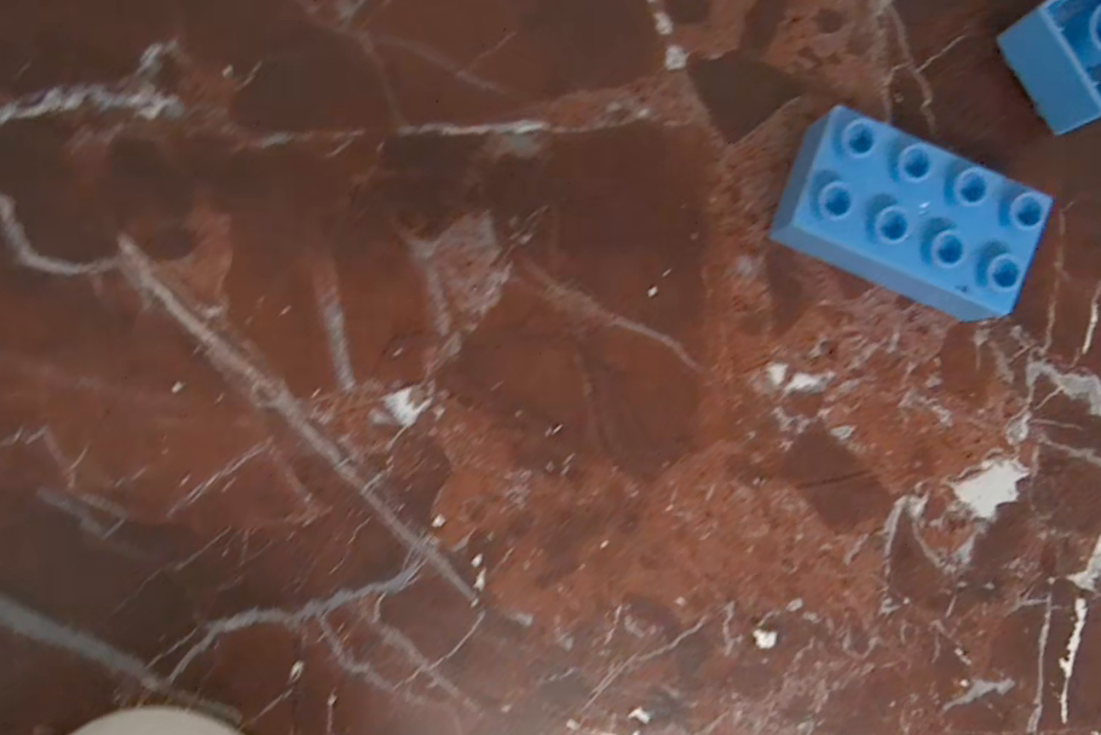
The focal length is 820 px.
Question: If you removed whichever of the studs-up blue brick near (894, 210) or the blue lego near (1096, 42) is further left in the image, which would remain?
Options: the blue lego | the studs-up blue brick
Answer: the blue lego

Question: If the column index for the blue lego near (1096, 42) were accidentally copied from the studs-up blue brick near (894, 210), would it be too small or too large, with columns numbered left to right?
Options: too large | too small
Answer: too small

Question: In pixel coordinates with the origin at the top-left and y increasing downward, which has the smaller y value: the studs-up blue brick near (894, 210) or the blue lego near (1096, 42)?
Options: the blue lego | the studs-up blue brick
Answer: the blue lego

